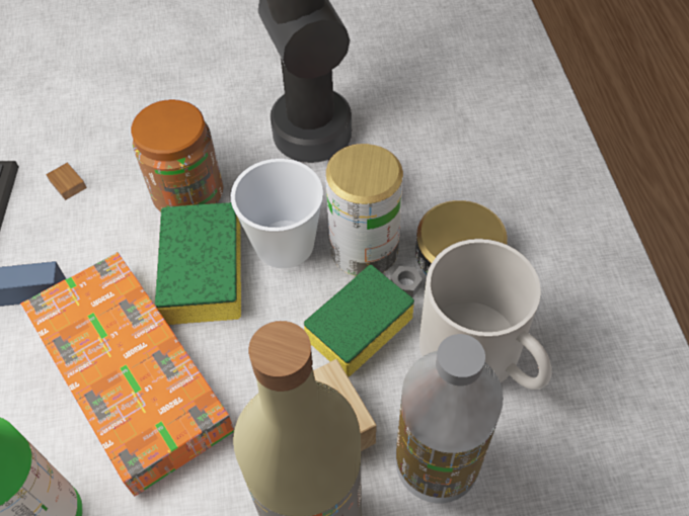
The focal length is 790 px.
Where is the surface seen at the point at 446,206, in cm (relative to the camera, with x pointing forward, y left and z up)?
(75.7, -9.7, 4.9)

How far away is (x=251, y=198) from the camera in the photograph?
2.458 ft

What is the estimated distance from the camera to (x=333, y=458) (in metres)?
0.45

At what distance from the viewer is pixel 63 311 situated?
0.70m

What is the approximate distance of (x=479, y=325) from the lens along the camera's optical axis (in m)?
0.72

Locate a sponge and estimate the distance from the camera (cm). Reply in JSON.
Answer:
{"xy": [199, 264], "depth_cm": 72.3}

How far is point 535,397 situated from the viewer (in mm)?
683

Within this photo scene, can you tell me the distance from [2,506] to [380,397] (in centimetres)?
30.6

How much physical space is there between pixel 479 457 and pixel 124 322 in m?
0.33

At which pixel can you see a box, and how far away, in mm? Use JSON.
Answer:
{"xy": [128, 372], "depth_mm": 665}

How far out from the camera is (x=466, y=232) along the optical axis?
74.0cm

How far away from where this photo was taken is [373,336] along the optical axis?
0.68m

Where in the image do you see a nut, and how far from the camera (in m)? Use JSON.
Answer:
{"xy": [410, 275], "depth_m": 0.747}

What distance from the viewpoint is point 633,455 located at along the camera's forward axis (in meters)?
0.65

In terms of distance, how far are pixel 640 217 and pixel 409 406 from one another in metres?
1.26

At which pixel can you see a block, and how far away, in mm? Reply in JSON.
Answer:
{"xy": [66, 181], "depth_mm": 813}

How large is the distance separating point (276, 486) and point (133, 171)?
481mm

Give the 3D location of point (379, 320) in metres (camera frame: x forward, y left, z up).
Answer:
(0.691, -0.031, -0.054)
